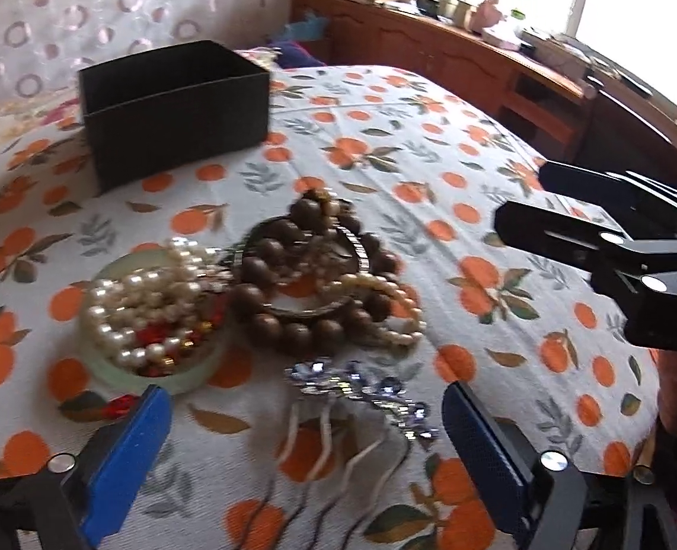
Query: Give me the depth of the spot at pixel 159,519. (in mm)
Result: approximately 96 mm
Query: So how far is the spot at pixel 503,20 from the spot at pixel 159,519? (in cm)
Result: approximately 181.1 cm
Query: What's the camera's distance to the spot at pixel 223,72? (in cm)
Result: approximately 26.1 cm
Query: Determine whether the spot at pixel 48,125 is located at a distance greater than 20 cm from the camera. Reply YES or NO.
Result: YES
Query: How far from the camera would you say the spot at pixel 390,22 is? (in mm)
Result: approximately 1373 mm
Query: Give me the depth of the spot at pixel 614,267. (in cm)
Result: approximately 9.4 cm
